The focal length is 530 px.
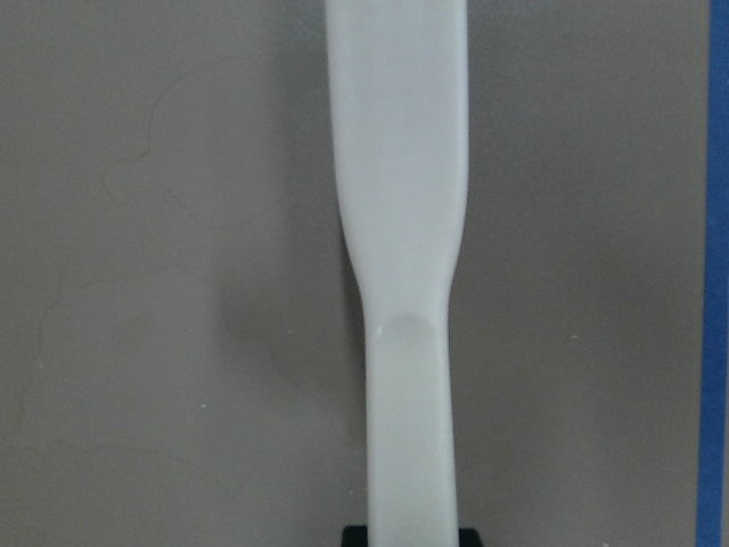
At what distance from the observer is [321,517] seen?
0.22m

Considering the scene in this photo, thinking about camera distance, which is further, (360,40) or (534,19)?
(534,19)

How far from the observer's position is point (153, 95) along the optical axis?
21.7cm

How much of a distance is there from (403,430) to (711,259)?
155 millimetres

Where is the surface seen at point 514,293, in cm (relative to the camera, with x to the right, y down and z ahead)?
(6.0, 0.9, 21.1)

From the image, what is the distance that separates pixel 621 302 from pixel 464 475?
9.4cm

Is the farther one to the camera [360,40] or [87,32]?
[87,32]

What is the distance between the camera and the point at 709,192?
207mm

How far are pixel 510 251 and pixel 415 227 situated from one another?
0.308ft

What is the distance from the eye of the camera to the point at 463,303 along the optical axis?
0.697 ft

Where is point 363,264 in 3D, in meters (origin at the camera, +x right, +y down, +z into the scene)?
(0.000, -0.002, 0.133)

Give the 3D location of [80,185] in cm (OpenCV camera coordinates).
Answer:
(-11.9, -3.6, 22.0)

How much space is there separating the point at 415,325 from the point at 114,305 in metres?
0.15

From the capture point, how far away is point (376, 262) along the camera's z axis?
0.13 metres

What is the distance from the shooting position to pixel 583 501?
21.2cm

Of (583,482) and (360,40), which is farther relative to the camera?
(583,482)

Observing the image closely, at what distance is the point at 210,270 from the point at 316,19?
111 millimetres

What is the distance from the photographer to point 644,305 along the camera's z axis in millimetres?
209

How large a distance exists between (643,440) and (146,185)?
0.23 m

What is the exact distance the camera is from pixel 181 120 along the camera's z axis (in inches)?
8.52

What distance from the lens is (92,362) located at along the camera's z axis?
0.22 m
